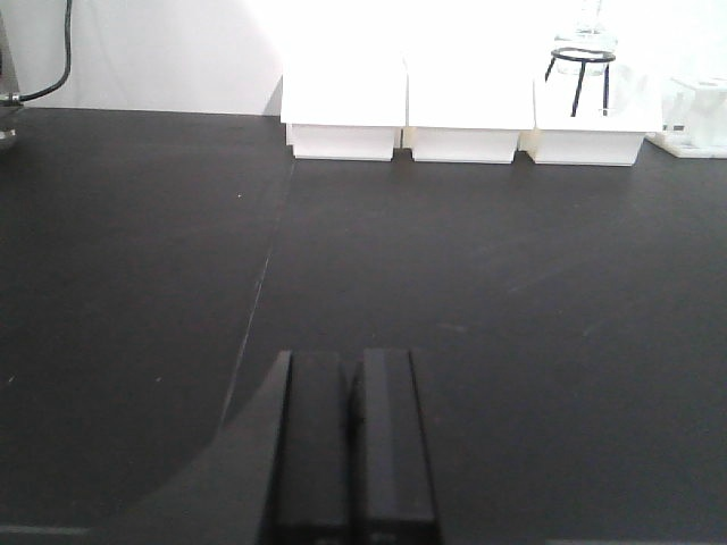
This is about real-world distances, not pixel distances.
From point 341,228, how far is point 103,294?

Roughly 22.2 centimetres.

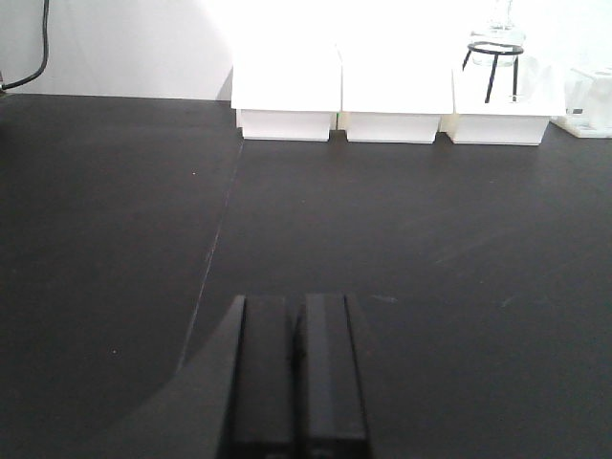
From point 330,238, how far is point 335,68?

Roughly 31.2 centimetres.

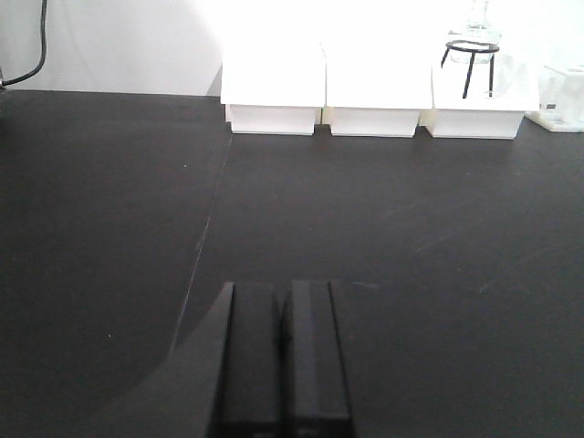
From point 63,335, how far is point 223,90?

Roughly 42.9 centimetres.

